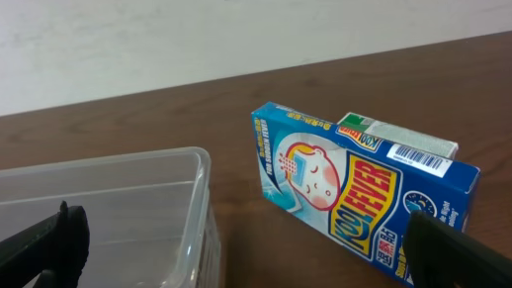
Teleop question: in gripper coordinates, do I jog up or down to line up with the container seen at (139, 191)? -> down
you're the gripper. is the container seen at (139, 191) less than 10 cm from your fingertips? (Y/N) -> N
